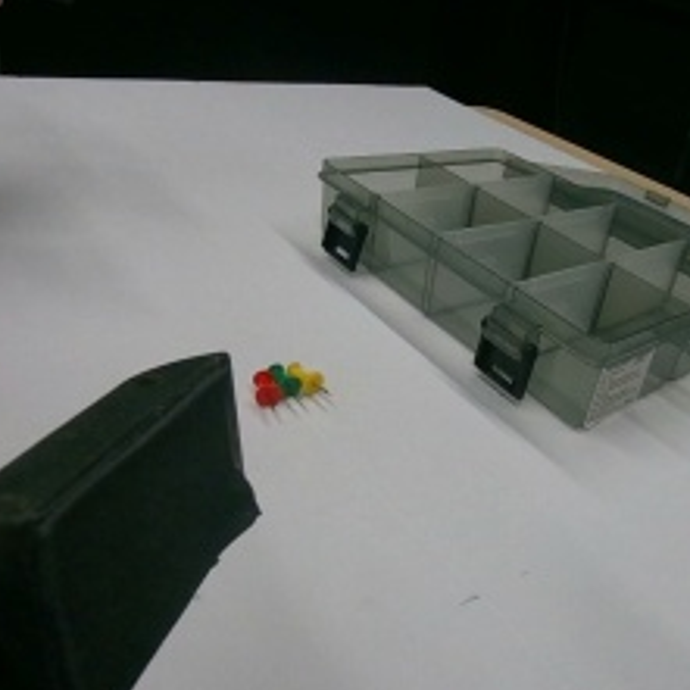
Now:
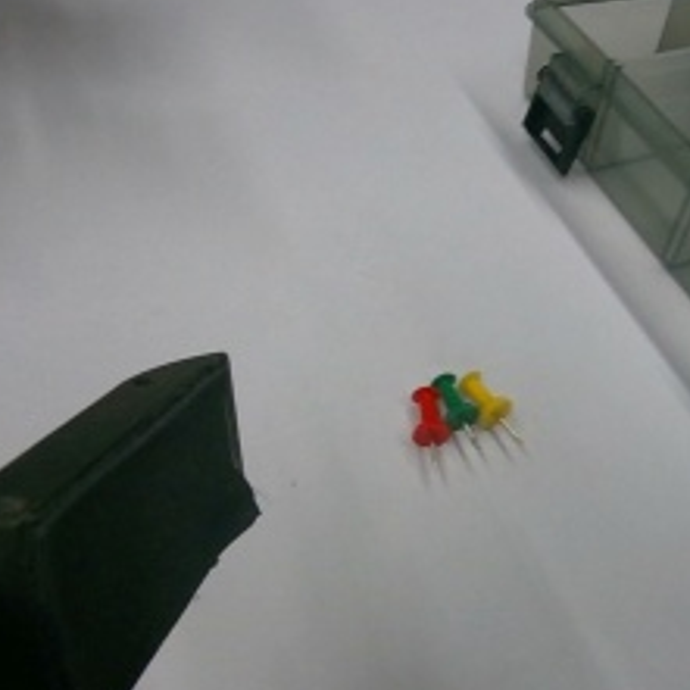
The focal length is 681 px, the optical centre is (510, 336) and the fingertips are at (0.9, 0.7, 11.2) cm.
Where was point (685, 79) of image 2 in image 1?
[428, 208]
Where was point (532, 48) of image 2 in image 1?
[323, 198]
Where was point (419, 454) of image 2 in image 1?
[262, 411]
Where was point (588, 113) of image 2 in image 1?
[363, 227]
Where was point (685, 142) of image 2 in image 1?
[422, 227]
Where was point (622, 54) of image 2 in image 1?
[383, 191]
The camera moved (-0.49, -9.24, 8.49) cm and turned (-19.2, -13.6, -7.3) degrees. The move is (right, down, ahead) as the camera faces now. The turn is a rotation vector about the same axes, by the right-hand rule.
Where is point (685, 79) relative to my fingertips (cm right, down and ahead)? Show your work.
In image 1: (428, 208)
Lens distortion: small
With the camera's turn undone = (428, 208) rotated by (19.2, 13.6, 7.3) degrees = (627, -56)
Shift in y = -56 - 79 = -135 px
Pixels from centre = -56 - 336 = -392 px
Depth = (focal length * move down - pixels from centre * move ahead) / shift = (681 * (-9.24) - (-392) * 8.49) / (-135) = (-6292.44 - (-3328.08)) / (-135) = -2964.36 / (-135) = 22.0 cm
Right of the camera = (x - centre x) * depth / focal length = (685 - 510) * 22.0 / 681 = 5.7 cm
Down from the camera = (y - centre y) * depth / focal length = (79 - 336) * 22.0 / 681 = -8.3 cm
From the fingertips = (right, down, depth) - fingertips = (5.7, -8.3, 22.0) - (0.9, 0.7, 11.2) = (4.8, -9.0, 10.8) cm
Between the fingers? no
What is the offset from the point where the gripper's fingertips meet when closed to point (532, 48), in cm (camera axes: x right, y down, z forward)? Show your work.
In image 1: (323, 198)
Lens distortion: small
With the camera's turn undone = (323, 198) rotated by (19.2, 13.6, 7.3) degrees = (513, -73)
Shift in y = -73 - 48 = -121 px
Pixels from centre = -73 - 336 = -409 px
Depth = (focal length * move down - pixels from centre * move ahead) / shift = (681 * (-9.24) - (-409) * 8.49) / (-121) = (-6292.44 - (-3472.41)) / (-121) = -2820.03 / (-121) = 23.3 cm
Right of the camera = (x - centre x) * depth / focal length = (532 - 510) * 23.3 / 681 = 0.8 cm
Down from the camera = (y - centre y) * depth / focal length = (48 - 336) * 23.3 / 681 = -9.9 cm
From the fingertips = (right, down, depth) - fingertips = (0.8, -9.9, 23.3) - (0.9, 0.7, 11.2) = (-0.1, -10.6, 12.1) cm
Between the fingers? no
